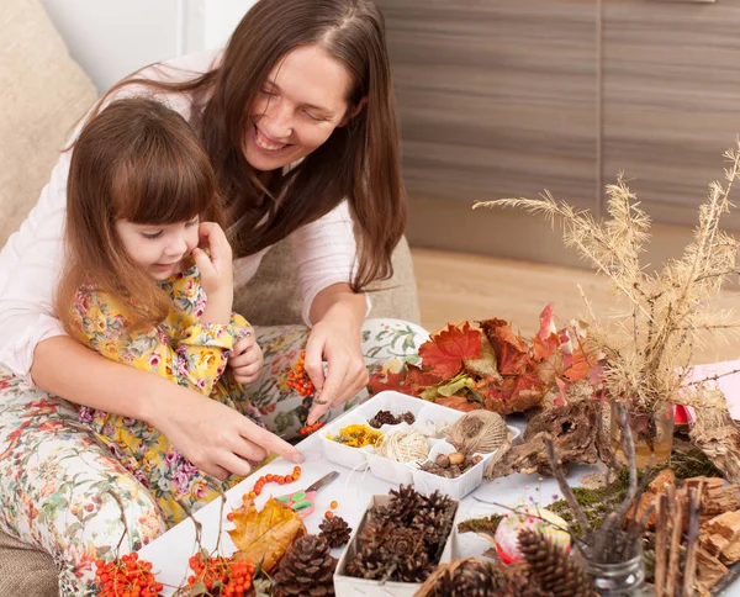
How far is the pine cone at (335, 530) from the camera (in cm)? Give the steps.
Edges: (335, 515), (335, 549)
Physical size ~ 3.6 cm
Apparent size = 549 - 515 = 34 px
Focal length ~ 1060 px
Depth = focal length * physical size / apparent size = 1060 * 3.6 / 34 = 112.2 cm
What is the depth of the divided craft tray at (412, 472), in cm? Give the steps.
Edges: (323, 428), (483, 477)
Physical size ~ 21.1 cm
Apparent size = sqrt((483 - 323)**2 + (477 - 428)**2) = 167 px
Depth = focal length * physical size / apparent size = 1060 * 21.1 / 167 = 133.9 cm
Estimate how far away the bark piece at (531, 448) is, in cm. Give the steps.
Edges: (495, 454), (601, 431)
Physical size ~ 13.1 cm
Apparent size = sqrt((601 - 495)**2 + (454 - 431)**2) = 108 px
Depth = focal length * physical size / apparent size = 1060 * 13.1 / 108 = 128.6 cm
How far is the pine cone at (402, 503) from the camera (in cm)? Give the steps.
Edges: (410, 485), (387, 521)
Physical size ~ 4.3 cm
Apparent size = sqrt((410 - 387)**2 + (521 - 485)**2) = 43 px
Depth = focal length * physical size / apparent size = 1060 * 4.3 / 43 = 106.0 cm
